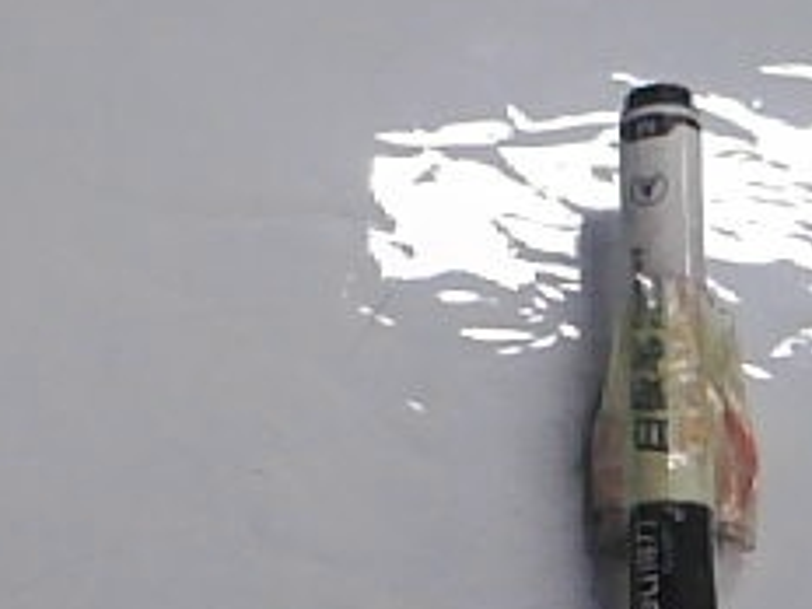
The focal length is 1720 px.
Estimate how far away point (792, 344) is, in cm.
33.3
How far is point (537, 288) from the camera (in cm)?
33.6
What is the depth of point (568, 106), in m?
0.352
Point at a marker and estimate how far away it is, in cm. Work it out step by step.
Location: (663, 229)
Edges: (628, 472), (716, 468)
Apparent span = √((716 − 628)² + (472 − 468)²) = 88 px
Physical span ≈ 1.5 cm
Depth = focal length × physical span ÷ apparent span = 1720 × 1.5 ÷ 88 = 29.3 cm
